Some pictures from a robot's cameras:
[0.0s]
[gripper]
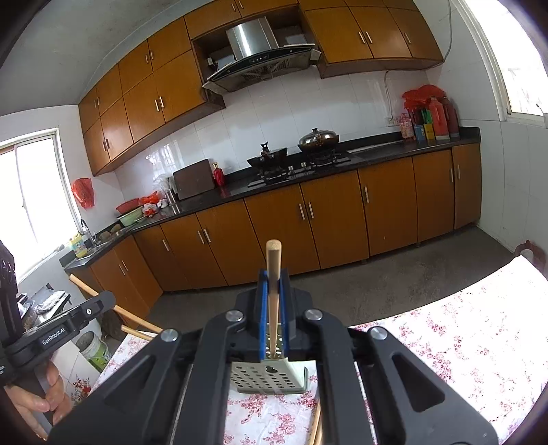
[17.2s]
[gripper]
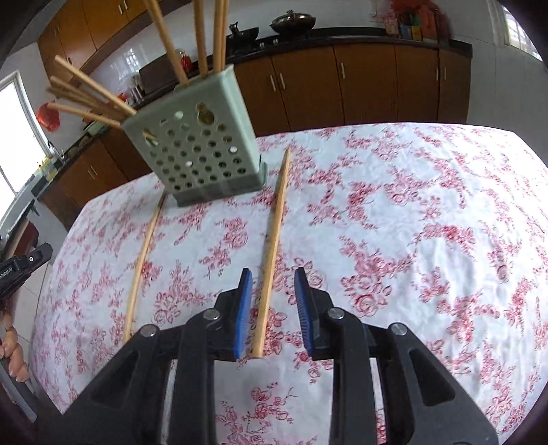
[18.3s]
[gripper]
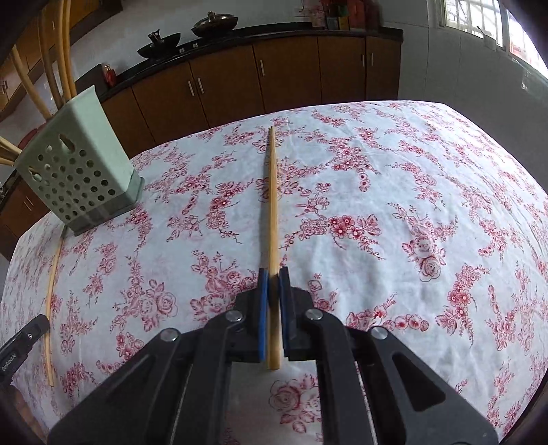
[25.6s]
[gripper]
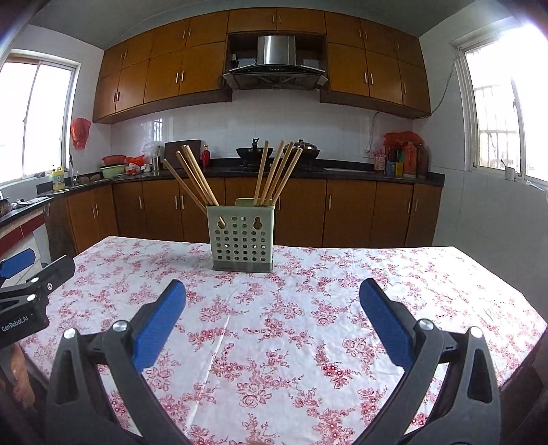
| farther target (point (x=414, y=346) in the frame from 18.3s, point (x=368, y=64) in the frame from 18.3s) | Point (x=368, y=64) in the frame from 18.3s |
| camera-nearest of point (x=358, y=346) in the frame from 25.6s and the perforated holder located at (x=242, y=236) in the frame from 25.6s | Point (x=358, y=346) in the frame from 25.6s |
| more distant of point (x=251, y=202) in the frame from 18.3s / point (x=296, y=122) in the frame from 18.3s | Point (x=296, y=122) in the frame from 18.3s |
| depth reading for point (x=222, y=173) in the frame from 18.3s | 0.21 m |
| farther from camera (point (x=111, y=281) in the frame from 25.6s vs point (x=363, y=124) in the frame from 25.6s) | Point (x=363, y=124) in the frame from 25.6s |
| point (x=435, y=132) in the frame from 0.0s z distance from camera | 1.20 m |
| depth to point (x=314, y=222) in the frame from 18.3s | 0.15 m |
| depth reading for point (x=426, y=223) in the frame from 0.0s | 1.25 m |
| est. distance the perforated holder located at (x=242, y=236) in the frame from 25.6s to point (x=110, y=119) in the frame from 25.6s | 2.47 m |
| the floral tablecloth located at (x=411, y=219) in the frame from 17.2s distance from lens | 0.17 m |
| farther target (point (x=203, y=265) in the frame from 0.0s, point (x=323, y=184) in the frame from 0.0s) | Point (x=203, y=265) in the frame from 0.0s |
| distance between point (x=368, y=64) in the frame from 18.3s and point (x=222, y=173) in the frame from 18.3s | 1.55 m |
